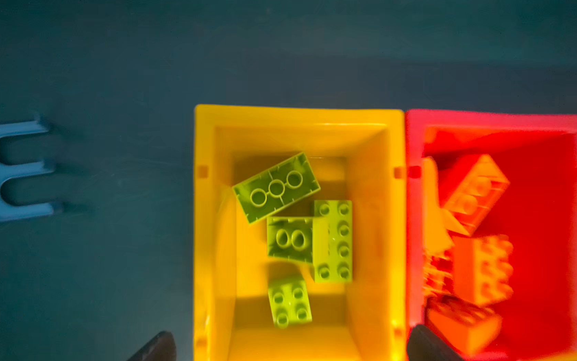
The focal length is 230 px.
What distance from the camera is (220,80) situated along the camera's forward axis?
21.2cm

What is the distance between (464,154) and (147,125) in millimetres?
273

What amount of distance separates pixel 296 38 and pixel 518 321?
0.278 meters

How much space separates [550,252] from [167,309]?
28.7 cm

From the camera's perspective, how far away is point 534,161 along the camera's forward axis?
0.166 metres

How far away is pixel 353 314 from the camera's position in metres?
0.178

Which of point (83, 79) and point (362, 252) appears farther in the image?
point (83, 79)

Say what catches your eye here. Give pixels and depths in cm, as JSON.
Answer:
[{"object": "red plastic bin", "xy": [497, 119], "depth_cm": 15.0}]

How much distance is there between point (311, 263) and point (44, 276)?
224 millimetres

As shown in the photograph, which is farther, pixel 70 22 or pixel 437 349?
pixel 70 22

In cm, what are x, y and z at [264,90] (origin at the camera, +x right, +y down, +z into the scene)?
(-2.2, -7.4, 21.4)

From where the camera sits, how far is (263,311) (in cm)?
19.4

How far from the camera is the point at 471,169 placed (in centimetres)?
17.4

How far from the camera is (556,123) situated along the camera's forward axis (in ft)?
0.499

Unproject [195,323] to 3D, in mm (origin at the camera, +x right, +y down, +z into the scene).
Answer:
(-51, 73, 120)

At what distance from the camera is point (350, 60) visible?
0.223 m

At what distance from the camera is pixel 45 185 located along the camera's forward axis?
19.3cm

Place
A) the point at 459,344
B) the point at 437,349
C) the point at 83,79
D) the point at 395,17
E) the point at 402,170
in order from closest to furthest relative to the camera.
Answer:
the point at 437,349
the point at 402,170
the point at 459,344
the point at 83,79
the point at 395,17
